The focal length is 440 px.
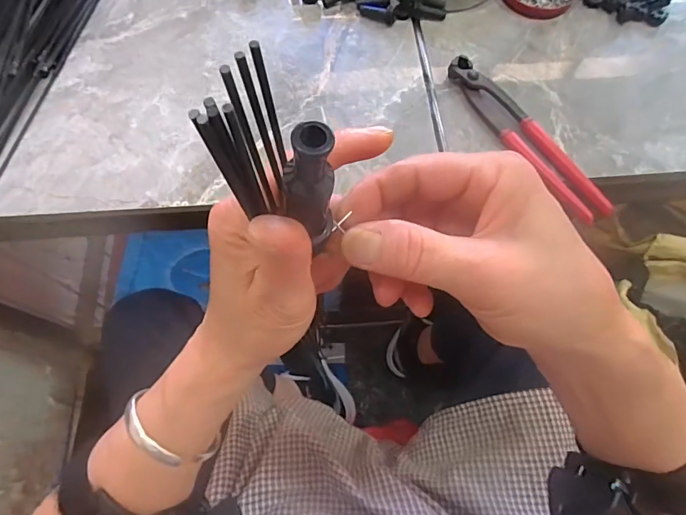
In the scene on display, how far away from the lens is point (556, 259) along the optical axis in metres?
0.18

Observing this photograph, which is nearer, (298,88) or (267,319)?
(267,319)

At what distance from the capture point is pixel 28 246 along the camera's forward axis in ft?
2.60

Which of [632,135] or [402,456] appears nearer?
[632,135]

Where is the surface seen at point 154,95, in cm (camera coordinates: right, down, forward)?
(-18.7, -16.1, 42.4)

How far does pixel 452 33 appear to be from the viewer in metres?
0.46

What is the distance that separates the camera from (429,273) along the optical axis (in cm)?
17.7

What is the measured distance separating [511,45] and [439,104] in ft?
0.39

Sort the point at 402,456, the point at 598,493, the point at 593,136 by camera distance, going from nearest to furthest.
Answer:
the point at 598,493 < the point at 593,136 < the point at 402,456

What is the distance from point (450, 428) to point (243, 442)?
0.739ft

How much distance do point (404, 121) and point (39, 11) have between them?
385 mm

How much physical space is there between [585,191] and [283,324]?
0.31 metres

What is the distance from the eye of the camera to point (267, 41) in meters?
0.46

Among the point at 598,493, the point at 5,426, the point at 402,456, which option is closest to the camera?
the point at 598,493

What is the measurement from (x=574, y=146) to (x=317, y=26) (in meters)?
0.29

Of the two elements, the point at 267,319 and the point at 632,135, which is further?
the point at 632,135

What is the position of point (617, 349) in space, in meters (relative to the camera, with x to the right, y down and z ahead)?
(0.115, 0.038, 0.189)

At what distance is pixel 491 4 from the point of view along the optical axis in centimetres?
47.9

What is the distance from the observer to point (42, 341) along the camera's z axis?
0.85 m

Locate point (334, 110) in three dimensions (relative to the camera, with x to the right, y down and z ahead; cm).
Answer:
(-0.9, -14.6, 42.6)

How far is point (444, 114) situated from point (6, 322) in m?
0.81

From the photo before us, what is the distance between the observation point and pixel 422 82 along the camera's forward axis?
1.439 feet

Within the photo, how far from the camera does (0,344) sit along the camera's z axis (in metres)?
0.75
